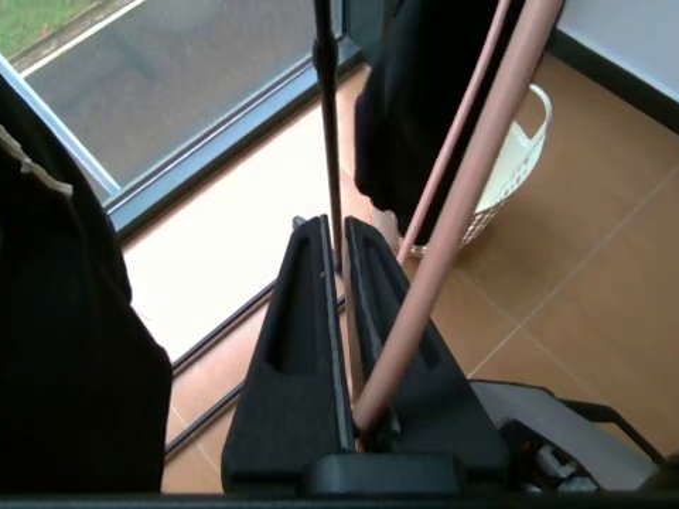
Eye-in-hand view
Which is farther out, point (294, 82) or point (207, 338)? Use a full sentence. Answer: For point (294, 82) versus point (207, 338), the deeper object is point (294, 82).
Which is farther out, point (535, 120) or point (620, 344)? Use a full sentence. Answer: For point (535, 120) versus point (620, 344), the deeper object is point (535, 120).
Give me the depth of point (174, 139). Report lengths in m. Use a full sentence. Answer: In this image, the depth of point (174, 139) is roughly 1.41 metres.
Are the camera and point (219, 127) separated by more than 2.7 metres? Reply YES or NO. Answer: NO.
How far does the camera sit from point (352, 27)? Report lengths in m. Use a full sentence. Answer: In camera coordinates, point (352, 27) has a depth of 1.66 metres.
